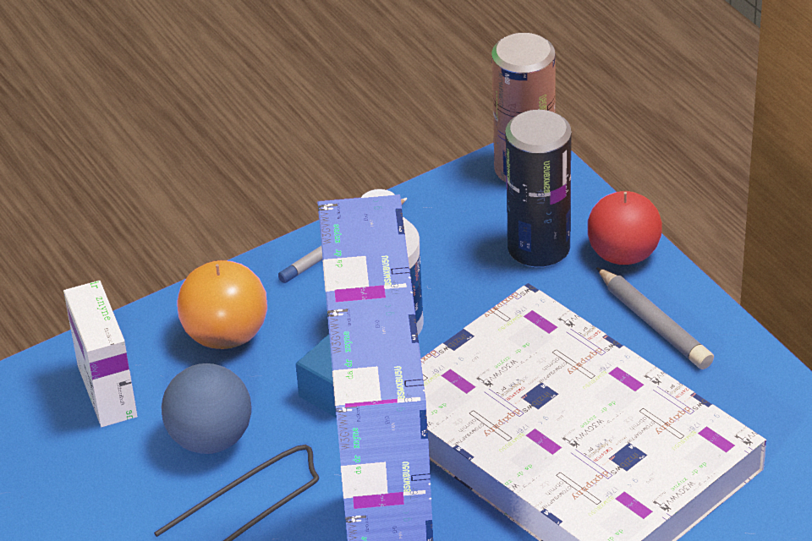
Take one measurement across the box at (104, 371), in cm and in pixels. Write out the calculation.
Actual size ≈ 11.2 cm
Edges: (87, 284), (114, 423)
Apparent size = √((114 − 87)² + (423 − 284)²) = 142 px
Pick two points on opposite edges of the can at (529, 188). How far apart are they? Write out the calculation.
Actual size ≈ 5.2 cm
Edges: (507, 188), (570, 188)
Apparent size = 570 − 507 = 63 px
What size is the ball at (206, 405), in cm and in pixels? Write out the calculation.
Actual size ≈ 6.9 cm
Edges: (206, 363), (206, 453)
Apparent size = 453 − 363 = 90 px
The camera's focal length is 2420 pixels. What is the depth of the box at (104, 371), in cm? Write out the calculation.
Distance = focal length × actual size ÷ apparent size = 2420 × 11.2 ÷ 142 = 190.9 cm
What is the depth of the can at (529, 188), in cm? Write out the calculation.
Distance = focal length × actual size ÷ apparent size = 2420 × 5.2 ÷ 63 = 199.7 cm
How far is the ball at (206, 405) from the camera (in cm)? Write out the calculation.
Distance = focal length × actual size ÷ apparent size = 2420 × 6.9 ÷ 90 = 185.5 cm
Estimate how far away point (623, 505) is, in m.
1.787
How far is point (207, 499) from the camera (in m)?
1.848
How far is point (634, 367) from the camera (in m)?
1.890
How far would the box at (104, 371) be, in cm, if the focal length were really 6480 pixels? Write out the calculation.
Distance = focal length × actual size ÷ apparent size = 6480 × 11.2 ÷ 142 = 511.1 cm
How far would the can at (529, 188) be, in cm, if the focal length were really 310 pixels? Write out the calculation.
Distance = focal length × actual size ÷ apparent size = 310 × 5.2 ÷ 63 = 25.6 cm
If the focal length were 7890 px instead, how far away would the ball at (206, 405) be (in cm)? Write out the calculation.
Distance = focal length × actual size ÷ apparent size = 7890 × 6.9 ÷ 90 = 604.9 cm
